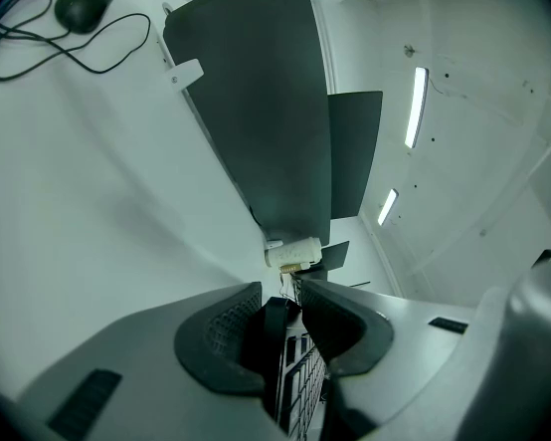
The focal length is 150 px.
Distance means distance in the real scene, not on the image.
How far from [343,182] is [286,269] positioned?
40.6 centimetres

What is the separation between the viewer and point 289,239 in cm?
62.5

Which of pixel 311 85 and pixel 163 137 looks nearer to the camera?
pixel 163 137

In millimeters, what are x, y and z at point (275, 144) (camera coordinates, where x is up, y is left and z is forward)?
(161, 1, 297)

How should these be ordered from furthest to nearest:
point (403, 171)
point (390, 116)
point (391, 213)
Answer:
1. point (391, 213)
2. point (403, 171)
3. point (390, 116)

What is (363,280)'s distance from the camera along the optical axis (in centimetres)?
362.0

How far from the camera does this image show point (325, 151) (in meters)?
0.31

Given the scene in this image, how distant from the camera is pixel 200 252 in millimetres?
208

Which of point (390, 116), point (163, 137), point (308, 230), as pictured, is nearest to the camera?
point (163, 137)

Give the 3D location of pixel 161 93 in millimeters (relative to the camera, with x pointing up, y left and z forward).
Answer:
(187, 173, 147)

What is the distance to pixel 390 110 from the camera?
214.0 centimetres

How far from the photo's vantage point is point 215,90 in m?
0.20

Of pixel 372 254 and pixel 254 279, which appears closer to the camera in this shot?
pixel 254 279

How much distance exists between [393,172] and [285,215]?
388.9 centimetres

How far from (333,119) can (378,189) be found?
4.38 m

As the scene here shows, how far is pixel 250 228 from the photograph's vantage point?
17.55 inches

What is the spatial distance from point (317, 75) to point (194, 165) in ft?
0.88

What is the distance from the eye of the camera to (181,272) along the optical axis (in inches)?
6.44

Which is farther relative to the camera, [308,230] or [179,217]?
[308,230]

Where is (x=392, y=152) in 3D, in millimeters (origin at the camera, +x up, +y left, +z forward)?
(1498, -2661, 2692)

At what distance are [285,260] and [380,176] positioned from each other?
13.834ft

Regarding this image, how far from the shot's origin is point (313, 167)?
0.35 metres

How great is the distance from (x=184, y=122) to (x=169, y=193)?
5.52 inches
